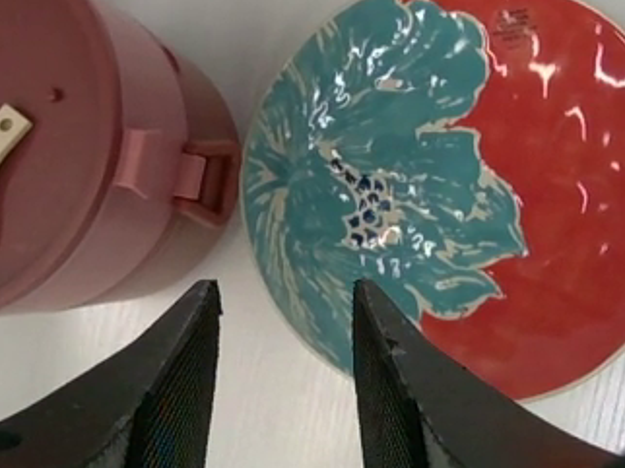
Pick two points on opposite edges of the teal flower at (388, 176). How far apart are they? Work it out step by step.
Real span ≈ 12.2 cm
Endpoints: (245, 204), (481, 158)
Span in the image = √((481 − 245)² + (204 − 158)²) = 240 px
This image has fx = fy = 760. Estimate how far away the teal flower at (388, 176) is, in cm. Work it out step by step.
Distance from the camera = focal length × real span ÷ span in the image = 760 × 12.2 ÷ 240 = 38.6 cm
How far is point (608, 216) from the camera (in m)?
0.359
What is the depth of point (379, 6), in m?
0.387
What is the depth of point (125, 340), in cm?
42.7
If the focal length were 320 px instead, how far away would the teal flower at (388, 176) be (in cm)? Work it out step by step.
Distance from the camera = focal length × real span ÷ span in the image = 320 × 12.2 ÷ 240 = 16.3 cm
